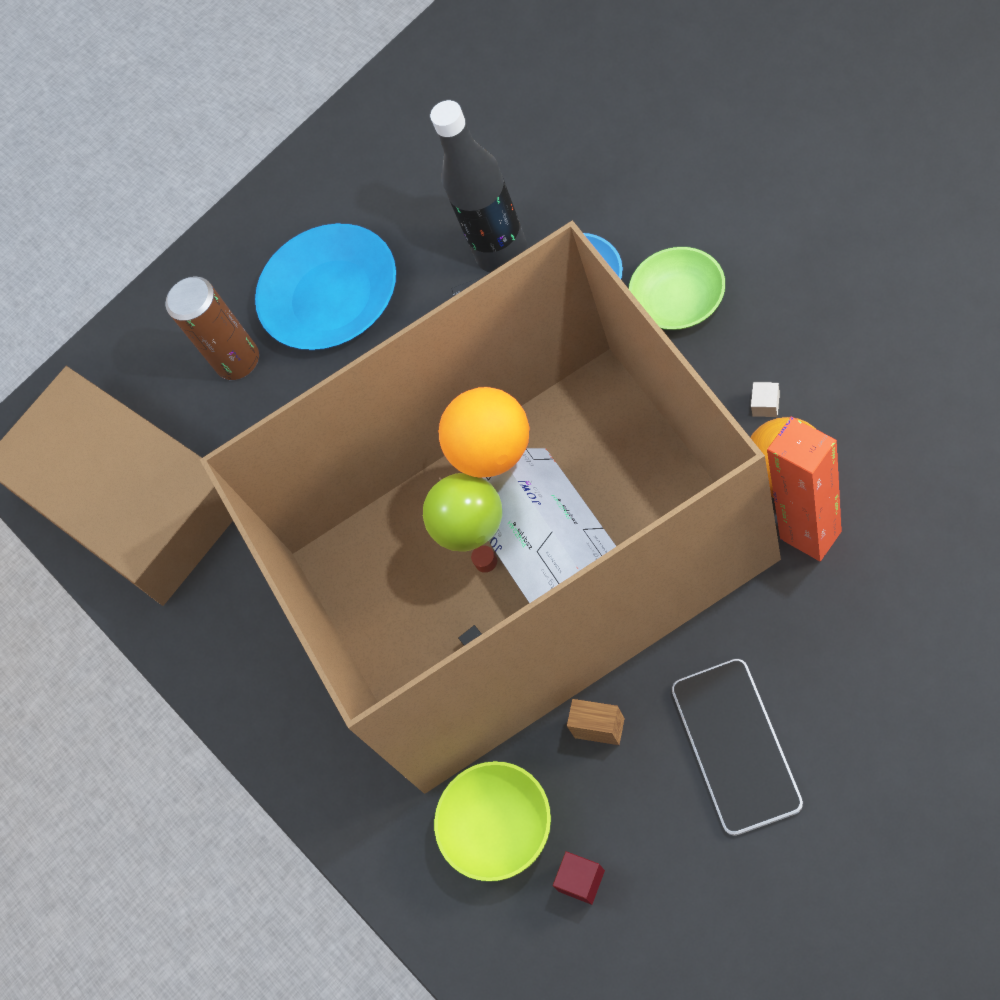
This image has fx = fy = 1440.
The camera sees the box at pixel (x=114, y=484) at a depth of 1.5 m.
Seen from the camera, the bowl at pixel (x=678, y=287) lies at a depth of 1.5 m.
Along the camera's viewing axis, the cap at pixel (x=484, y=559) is 1.4 m out.
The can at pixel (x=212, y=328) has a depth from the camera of 1.5 m.
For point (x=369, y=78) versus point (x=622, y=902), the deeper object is point (x=369, y=78).
